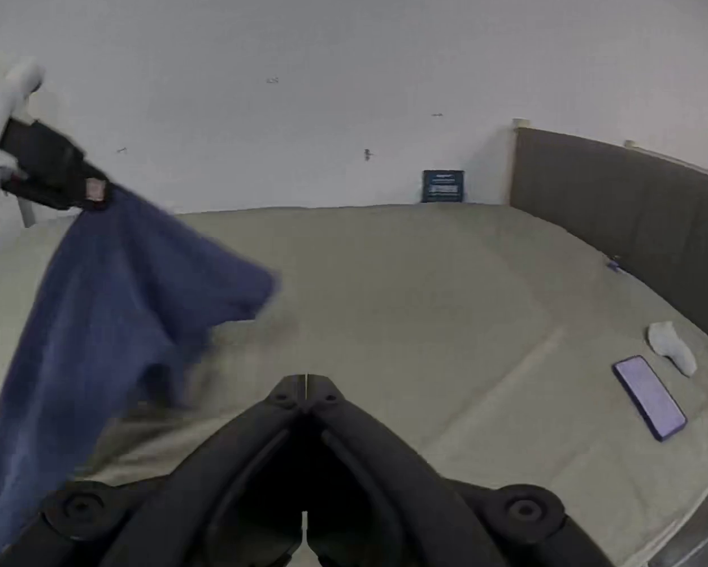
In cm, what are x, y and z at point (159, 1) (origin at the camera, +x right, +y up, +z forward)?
(-68.9, 102.1, 70.5)

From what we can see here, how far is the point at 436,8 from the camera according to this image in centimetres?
86.3

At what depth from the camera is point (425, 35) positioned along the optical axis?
3.000 ft

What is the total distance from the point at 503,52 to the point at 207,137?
1.204 meters

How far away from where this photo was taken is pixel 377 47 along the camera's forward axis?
3.029 feet

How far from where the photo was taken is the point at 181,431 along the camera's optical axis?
31.9 cm

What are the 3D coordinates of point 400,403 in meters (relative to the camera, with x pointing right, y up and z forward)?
(0.061, -0.153, 0.394)

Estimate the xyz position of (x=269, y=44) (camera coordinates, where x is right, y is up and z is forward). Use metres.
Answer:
(-0.272, 0.821, 0.873)

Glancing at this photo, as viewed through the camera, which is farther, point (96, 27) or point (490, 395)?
point (96, 27)

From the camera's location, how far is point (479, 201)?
125.4 cm

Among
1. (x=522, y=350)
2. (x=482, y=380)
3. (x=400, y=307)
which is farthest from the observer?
(x=400, y=307)

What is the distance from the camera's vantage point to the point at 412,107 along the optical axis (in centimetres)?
104.7

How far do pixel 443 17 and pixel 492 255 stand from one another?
2.953 ft

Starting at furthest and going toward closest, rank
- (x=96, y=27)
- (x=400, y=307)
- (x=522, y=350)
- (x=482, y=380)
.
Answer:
(x=96, y=27)
(x=400, y=307)
(x=522, y=350)
(x=482, y=380)

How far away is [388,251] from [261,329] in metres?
0.395

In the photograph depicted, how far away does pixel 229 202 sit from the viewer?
1.128 m

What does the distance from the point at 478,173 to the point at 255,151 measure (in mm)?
880

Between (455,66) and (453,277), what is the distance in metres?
0.858

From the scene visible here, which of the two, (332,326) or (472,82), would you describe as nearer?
(332,326)

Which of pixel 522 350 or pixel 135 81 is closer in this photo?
pixel 522 350

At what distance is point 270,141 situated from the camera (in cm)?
104.2

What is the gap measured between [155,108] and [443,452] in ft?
4.315

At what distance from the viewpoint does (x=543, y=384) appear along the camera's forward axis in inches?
16.03
